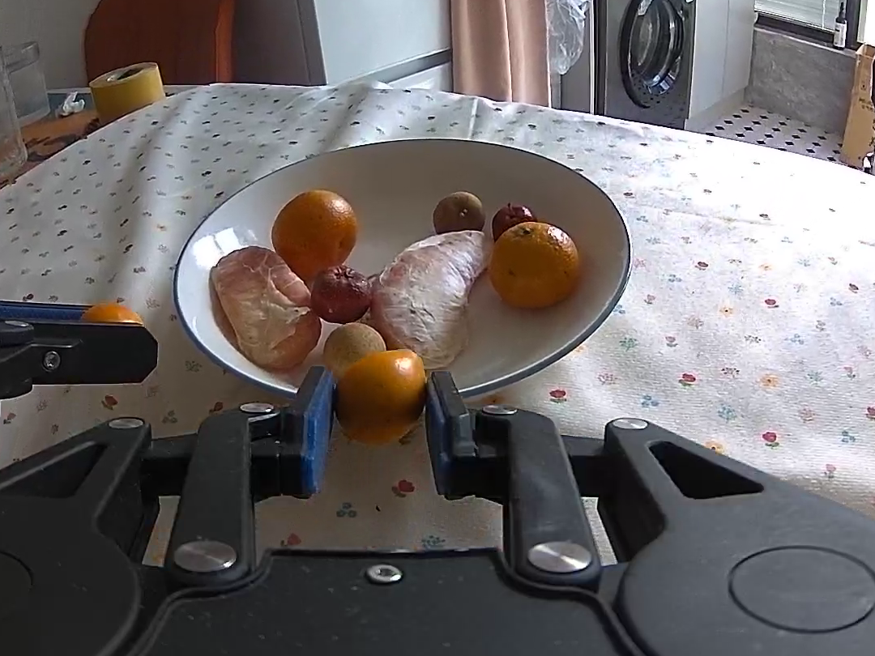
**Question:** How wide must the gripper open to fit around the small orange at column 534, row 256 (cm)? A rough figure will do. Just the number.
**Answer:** 4

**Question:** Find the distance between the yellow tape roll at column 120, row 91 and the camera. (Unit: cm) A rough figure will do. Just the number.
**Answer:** 58

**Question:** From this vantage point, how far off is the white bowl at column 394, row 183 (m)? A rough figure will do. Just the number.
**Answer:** 0.35

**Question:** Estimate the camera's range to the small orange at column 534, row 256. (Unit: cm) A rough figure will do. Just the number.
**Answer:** 25

